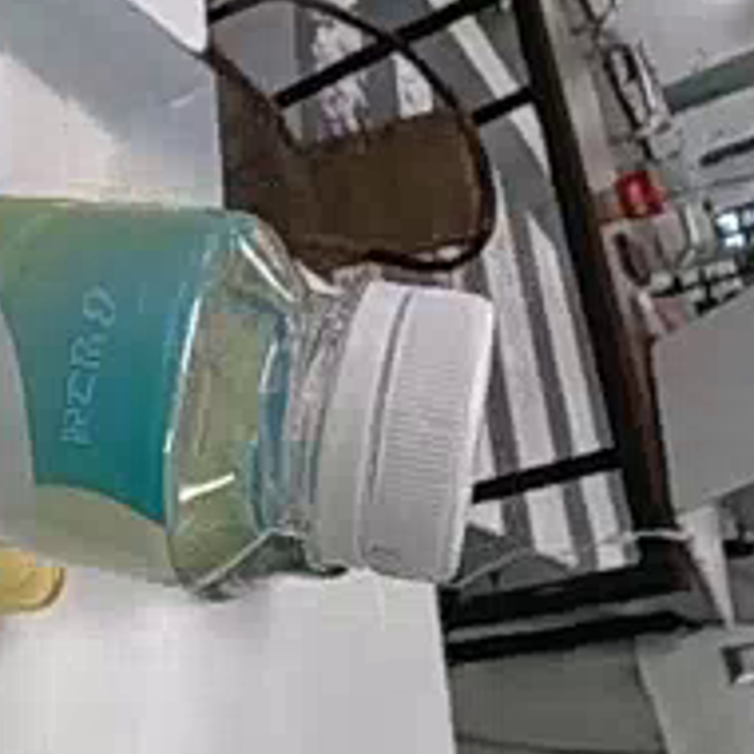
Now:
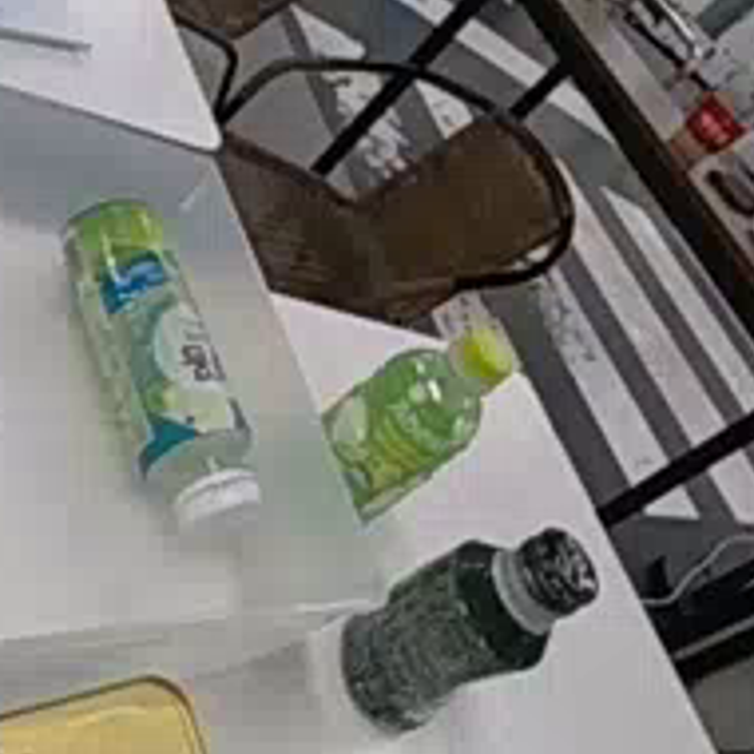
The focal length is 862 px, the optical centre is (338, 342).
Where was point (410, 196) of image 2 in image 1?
[352, 157]
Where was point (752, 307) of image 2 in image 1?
[611, 362]
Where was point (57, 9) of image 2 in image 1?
out of view
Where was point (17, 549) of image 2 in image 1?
out of view
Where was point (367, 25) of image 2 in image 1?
out of view
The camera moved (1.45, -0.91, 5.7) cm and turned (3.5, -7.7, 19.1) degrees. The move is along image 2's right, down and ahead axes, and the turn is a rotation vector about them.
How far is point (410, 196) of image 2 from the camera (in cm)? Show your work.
Match in image 1: (352, 157)
Lens distortion: small
Without the rotation = (352, 157) rotated by (-3.5, 7.7, -19.1) degrees = (413, 196)
Parallax in x = 413 - 410 = 3 px, too small to triangulate
Depth ≈ 168.1 cm
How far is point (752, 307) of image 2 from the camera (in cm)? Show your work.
Match in image 1: (611, 362)
Lens distortion: small
Without the rotation = (611, 362) rotated by (-3.5, 7.7, -19.1) degrees = (743, 301)
Parallax in x = 743 - 752 = -9 px, too small to triangulate
Depth ≈ 106.3 cm
